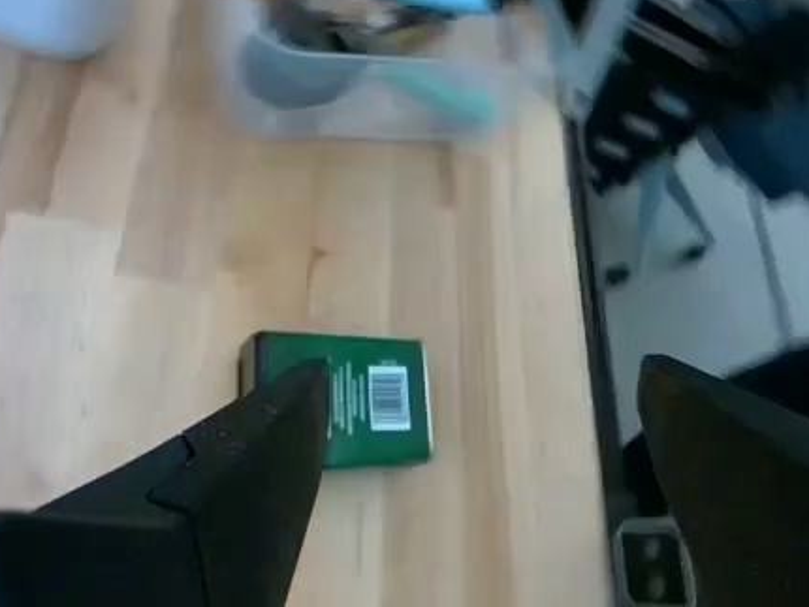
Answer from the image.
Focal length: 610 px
(1) sideways + vertical offset from gripper axis to the green seasoning can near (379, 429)
Solution: Approximately 1.3 inches to the left and 4.0 inches down.
(2) How much reach is still needed along the approach axis to get level with the green seasoning can?
Solution: About 5.2 inches, forward only.
